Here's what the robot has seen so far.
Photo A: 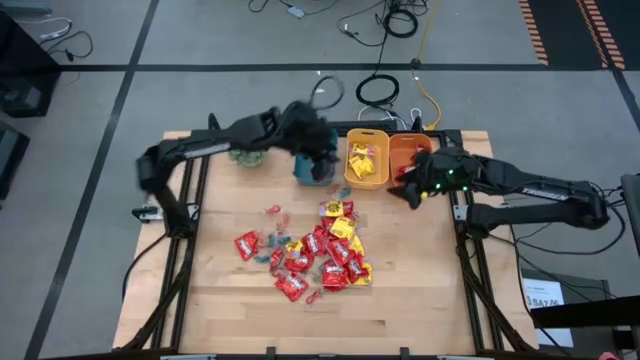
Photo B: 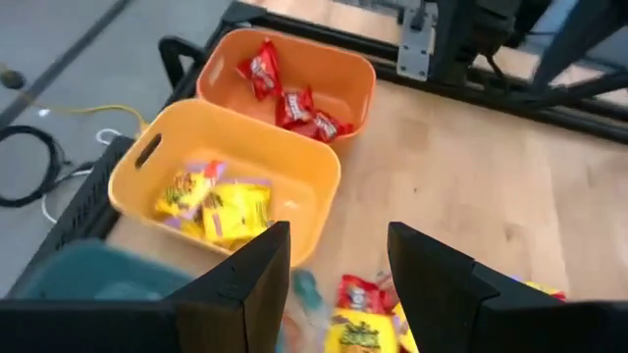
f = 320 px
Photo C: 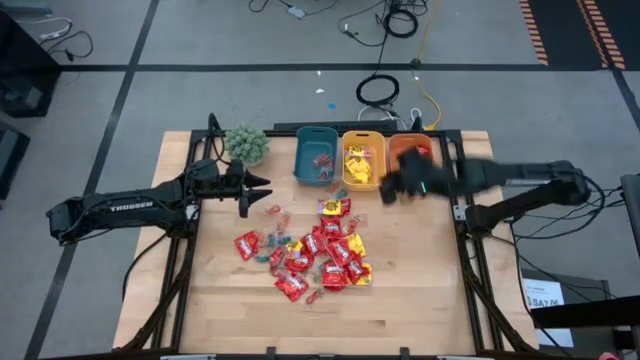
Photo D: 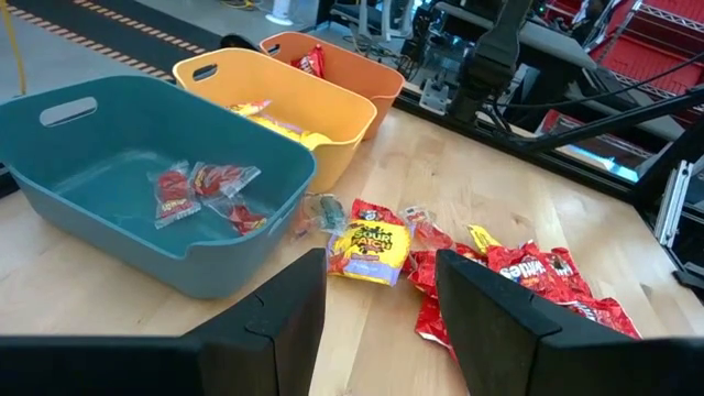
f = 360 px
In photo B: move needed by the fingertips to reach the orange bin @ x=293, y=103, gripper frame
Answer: Left: 44 millimeters; up: 4 millimeters; forward: 359 millimeters
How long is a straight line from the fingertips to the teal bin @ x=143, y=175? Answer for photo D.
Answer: 310 millimeters
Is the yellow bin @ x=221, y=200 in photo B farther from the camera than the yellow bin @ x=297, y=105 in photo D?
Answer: No
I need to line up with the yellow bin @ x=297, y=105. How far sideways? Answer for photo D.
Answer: Left: 87 millimeters
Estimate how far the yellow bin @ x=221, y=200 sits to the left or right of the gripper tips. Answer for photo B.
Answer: Left: 118 millimeters
